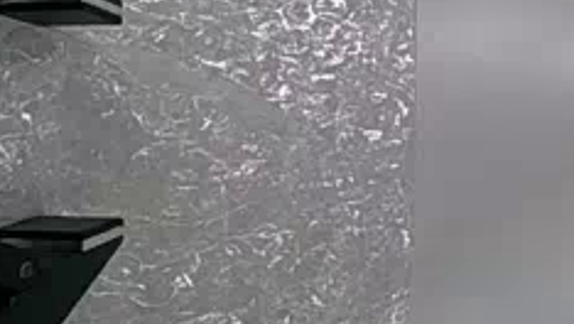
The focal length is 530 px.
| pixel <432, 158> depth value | 29.3 centimeters |
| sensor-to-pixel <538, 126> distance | 35.9 centimeters |
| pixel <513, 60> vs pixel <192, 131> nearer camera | pixel <192, 131> |
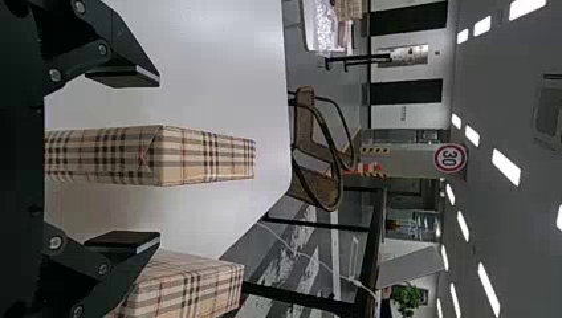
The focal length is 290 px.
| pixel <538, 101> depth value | 353.0 centimeters |
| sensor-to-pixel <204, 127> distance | 34.9 centimeters |
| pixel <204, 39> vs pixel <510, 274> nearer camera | pixel <204, 39> |
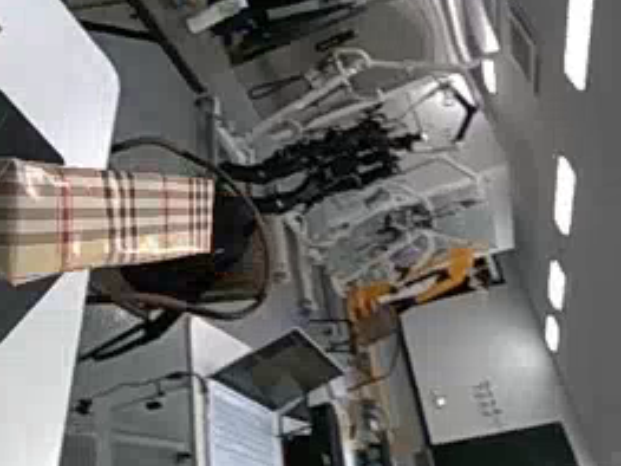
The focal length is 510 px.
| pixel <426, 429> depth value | 865.8 centimeters |
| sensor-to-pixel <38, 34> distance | 71.7 centimeters |
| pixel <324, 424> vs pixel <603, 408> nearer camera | pixel <324, 424> |
